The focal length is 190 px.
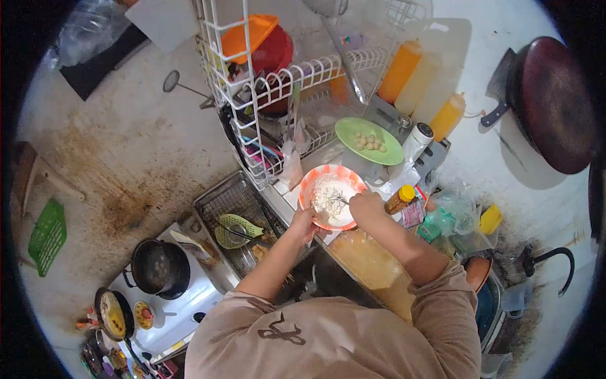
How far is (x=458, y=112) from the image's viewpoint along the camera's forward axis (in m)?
0.39

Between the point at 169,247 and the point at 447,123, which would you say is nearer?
the point at 447,123

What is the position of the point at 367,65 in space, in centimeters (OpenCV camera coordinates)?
(15.7, -33.5, 40.6)

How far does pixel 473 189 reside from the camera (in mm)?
477

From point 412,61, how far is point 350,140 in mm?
310

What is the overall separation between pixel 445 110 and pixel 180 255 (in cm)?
97.7

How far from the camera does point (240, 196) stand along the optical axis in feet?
2.62

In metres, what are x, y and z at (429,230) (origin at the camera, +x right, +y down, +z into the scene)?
(0.406, 0.119, 0.547)

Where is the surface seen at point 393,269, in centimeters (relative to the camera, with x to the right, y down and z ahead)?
(23.7, 20.6, 47.0)

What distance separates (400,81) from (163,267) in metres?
0.99

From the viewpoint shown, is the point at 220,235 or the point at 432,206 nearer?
the point at 432,206

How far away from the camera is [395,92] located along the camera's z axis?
49.2 centimetres

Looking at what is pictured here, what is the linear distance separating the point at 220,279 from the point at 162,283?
0.787ft

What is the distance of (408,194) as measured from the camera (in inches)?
19.08

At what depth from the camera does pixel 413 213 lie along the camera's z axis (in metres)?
0.52

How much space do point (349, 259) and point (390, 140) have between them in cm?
35.4

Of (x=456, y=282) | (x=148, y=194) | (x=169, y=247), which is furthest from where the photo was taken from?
(x=169, y=247)

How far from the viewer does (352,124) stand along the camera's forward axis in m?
0.51

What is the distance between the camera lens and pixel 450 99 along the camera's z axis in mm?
360

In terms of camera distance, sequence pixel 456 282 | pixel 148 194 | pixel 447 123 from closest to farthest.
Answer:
pixel 456 282 < pixel 447 123 < pixel 148 194

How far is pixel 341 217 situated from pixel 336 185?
0.09 m

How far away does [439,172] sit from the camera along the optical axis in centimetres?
58.1

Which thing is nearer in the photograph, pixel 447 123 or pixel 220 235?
pixel 447 123
